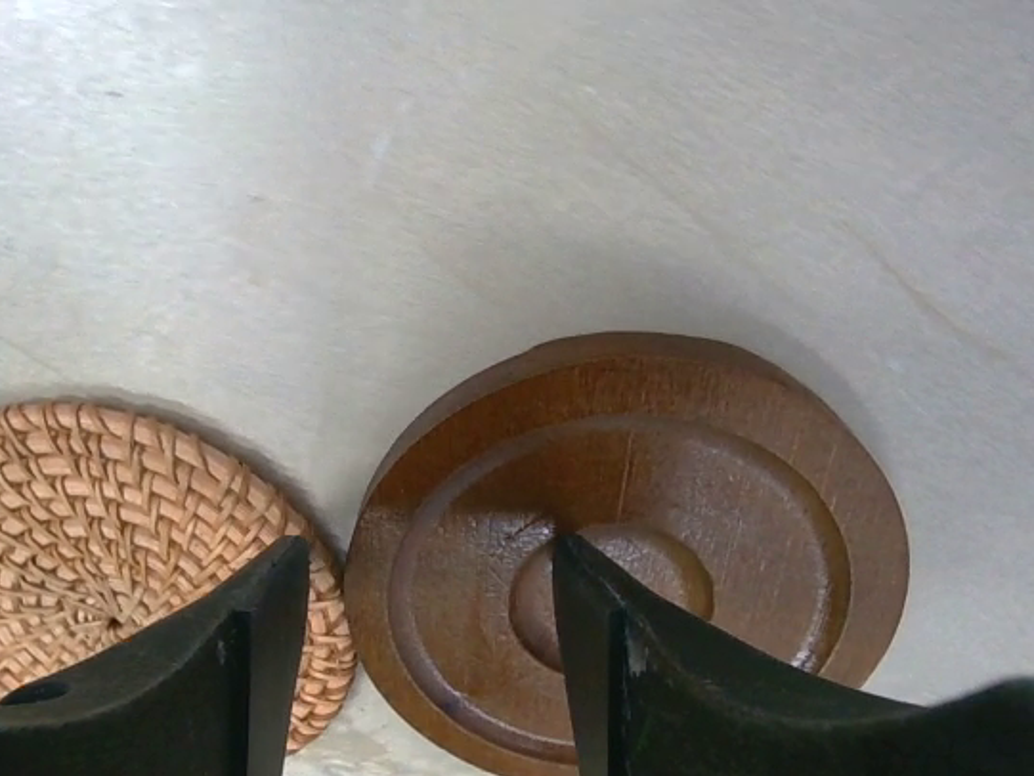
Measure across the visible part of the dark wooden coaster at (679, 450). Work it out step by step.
Physical size ≈ 10.4 cm
Edges: (356, 640), (866, 455)
Size in the image = √((866 − 356)² + (640 − 455)²) = 543 px
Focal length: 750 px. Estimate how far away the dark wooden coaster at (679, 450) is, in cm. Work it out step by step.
Distance from the camera = focal length × physical size ÷ size in the image = 750 × 10.4 ÷ 543 = 14.4 cm
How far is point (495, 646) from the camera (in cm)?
15.9
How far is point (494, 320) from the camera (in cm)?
13.3
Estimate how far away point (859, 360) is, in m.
0.13
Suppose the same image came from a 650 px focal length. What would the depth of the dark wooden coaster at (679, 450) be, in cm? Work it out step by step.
Distance from the camera = focal length × physical size ÷ size in the image = 650 × 10.4 ÷ 543 = 12.4 cm
